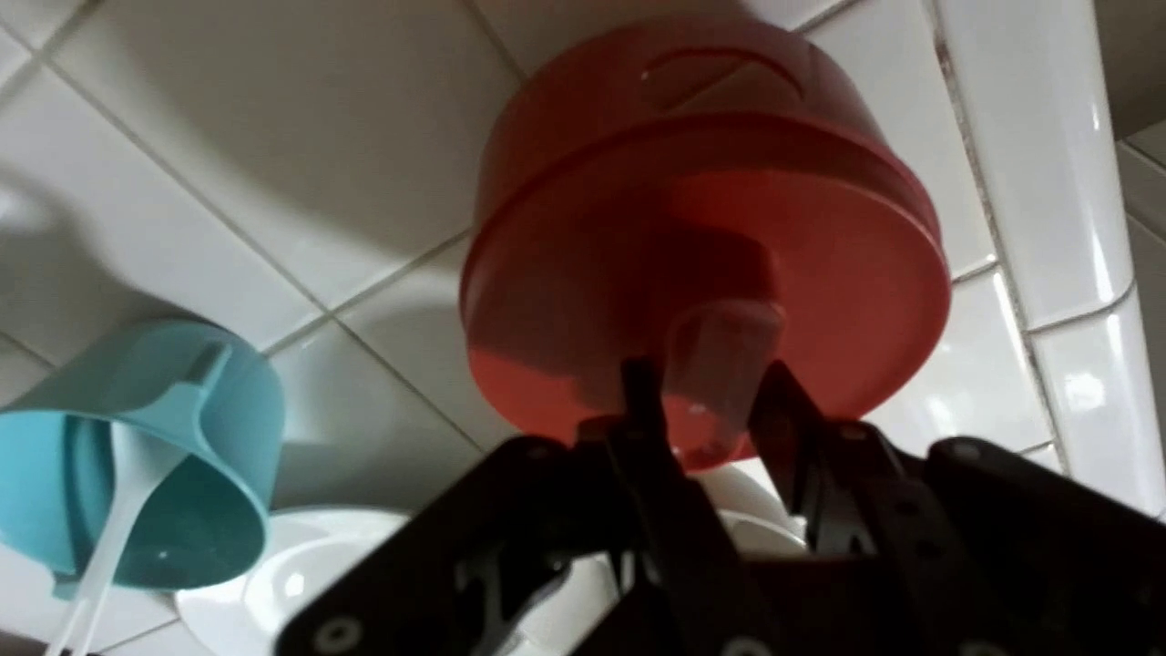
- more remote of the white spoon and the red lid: white spoon
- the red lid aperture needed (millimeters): 101
